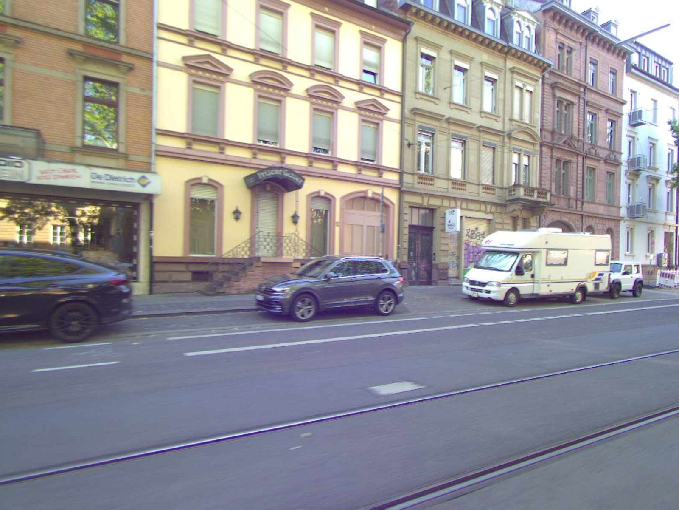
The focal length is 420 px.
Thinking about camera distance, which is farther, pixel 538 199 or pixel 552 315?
pixel 538 199

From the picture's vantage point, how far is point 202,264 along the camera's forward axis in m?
15.5

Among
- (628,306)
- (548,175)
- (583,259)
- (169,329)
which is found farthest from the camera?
(548,175)

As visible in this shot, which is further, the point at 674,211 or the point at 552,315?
the point at 674,211

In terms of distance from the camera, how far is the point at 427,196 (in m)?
21.1

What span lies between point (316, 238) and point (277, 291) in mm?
8177

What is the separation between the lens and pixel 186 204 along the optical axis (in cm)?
1532

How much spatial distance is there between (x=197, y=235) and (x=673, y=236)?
4074 cm

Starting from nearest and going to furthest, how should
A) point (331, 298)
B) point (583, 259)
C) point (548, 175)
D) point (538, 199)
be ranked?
point (331, 298), point (583, 259), point (538, 199), point (548, 175)

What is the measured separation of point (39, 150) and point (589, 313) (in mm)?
17287

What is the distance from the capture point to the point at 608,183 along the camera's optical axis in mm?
30547

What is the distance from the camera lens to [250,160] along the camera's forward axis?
53.6 feet

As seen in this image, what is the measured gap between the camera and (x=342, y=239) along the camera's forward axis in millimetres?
19001

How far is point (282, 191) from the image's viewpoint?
1716 centimetres

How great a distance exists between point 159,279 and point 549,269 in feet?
47.8

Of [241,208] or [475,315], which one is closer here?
[475,315]

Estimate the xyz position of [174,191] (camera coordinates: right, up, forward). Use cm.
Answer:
(-591, 216, 1507)

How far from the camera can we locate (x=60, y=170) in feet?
38.7

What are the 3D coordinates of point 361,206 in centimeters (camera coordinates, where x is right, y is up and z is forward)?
(103, 217, 1953)

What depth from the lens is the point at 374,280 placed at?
470 inches

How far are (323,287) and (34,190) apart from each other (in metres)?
9.49

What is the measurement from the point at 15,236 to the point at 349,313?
14.7 meters

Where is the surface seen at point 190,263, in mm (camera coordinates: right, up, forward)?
(-5445, -309, 15300)
